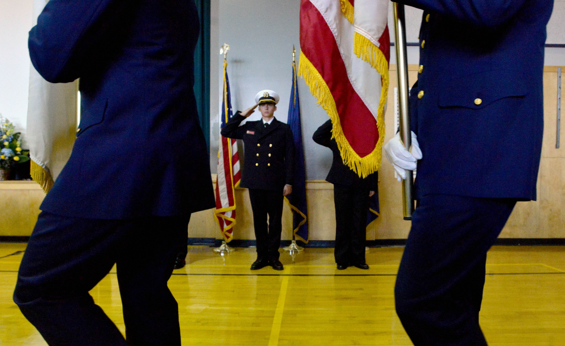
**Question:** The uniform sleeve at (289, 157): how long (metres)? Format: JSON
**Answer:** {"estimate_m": 0.54}

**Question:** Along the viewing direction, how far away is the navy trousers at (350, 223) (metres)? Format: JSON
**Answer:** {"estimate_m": 4.27}

